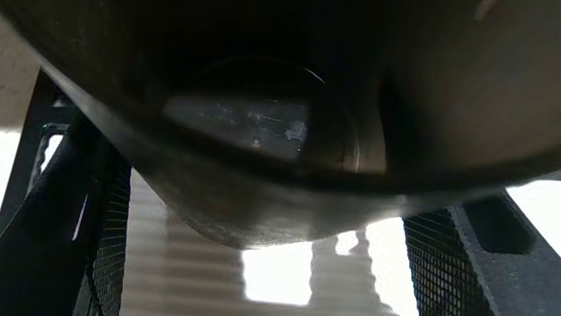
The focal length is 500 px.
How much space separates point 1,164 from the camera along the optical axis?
0.214 m

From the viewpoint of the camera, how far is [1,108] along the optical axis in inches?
8.82

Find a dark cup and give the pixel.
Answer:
[268,27]

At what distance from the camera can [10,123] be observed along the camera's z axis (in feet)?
0.728

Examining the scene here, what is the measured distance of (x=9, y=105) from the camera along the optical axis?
0.225m
